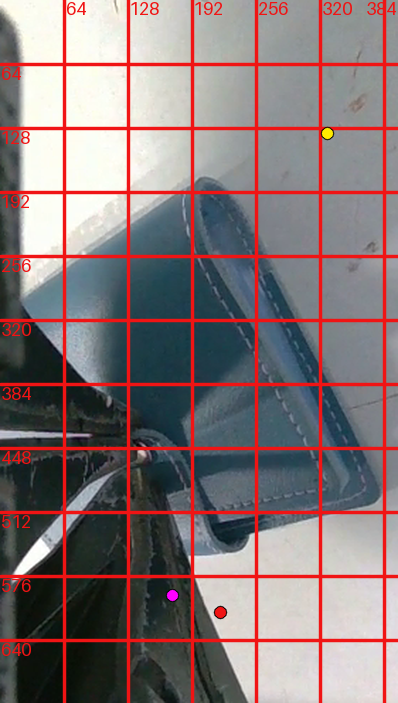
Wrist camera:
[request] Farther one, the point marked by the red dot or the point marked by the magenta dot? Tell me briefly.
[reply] It would be the point marked by the red dot.
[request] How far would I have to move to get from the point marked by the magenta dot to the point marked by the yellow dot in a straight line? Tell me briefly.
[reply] Roughly 0.090 m.
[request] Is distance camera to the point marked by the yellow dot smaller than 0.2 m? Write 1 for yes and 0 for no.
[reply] 1
